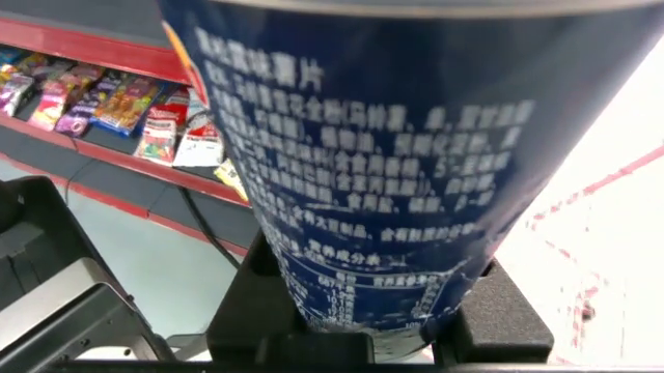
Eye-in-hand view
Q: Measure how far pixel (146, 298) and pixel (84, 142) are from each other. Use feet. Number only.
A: 2.0
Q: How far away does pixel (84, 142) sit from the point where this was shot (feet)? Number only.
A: 3.2
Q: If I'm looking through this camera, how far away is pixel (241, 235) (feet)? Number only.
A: 3.9
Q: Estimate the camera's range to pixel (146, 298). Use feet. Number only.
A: 4.2
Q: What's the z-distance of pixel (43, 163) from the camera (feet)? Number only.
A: 5.0
